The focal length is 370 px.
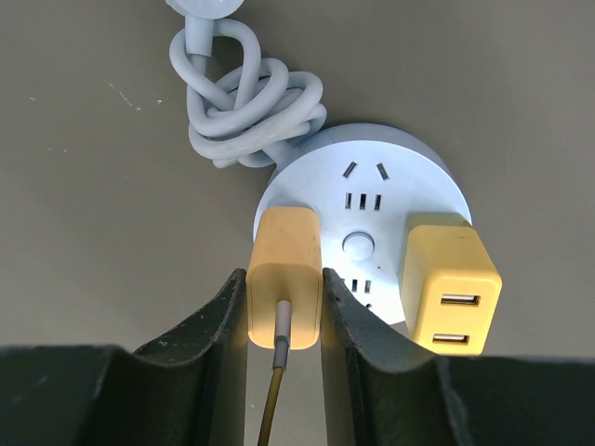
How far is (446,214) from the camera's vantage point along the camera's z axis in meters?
0.156

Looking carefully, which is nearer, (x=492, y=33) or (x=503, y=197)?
(x=492, y=33)

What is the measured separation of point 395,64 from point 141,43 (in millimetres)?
117

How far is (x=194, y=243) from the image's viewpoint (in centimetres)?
20.7

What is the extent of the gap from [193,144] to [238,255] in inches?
3.13

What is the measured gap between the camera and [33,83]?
17.7 centimetres

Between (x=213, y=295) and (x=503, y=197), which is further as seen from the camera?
(x=213, y=295)

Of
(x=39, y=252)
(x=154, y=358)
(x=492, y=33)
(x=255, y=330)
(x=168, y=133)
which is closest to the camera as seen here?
(x=154, y=358)

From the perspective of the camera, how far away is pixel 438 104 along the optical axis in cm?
16.9

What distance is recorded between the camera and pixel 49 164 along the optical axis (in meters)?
0.194

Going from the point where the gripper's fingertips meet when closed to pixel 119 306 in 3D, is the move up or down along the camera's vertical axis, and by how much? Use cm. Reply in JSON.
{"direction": "down", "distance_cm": 3.0}

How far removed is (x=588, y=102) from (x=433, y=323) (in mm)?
128

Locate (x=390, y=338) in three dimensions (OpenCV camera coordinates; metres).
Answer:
(0.020, 0.025, 0.080)

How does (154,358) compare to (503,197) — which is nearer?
(154,358)

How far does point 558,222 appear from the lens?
188 mm

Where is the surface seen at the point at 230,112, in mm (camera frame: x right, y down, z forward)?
(-27, -45, 143)

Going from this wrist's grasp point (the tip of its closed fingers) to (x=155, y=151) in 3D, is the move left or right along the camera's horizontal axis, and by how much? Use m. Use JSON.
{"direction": "left", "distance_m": 0.069}

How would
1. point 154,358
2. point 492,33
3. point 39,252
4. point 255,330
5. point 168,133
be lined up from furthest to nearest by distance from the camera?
point 39,252, point 168,133, point 492,33, point 255,330, point 154,358

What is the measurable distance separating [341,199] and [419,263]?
0.139 feet

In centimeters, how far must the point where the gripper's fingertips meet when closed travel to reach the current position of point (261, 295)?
2.4

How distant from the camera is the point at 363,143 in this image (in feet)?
0.480

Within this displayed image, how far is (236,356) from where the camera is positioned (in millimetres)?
86

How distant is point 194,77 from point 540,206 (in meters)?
0.177

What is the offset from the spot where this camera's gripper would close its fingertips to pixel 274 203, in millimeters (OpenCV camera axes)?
(-6, -30, 10)

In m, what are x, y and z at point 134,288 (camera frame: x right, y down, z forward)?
(-0.100, 0.038, 0.222)

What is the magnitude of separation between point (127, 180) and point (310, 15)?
4.87 inches

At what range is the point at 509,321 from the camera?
21.4 cm
